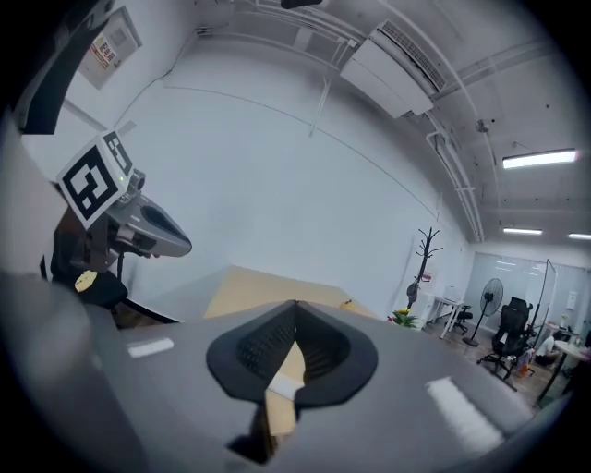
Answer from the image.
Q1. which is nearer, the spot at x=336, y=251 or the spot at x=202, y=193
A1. The spot at x=202, y=193

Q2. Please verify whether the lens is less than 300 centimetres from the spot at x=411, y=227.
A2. Yes

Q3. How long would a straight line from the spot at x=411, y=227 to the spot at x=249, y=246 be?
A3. About 204.4 centimetres

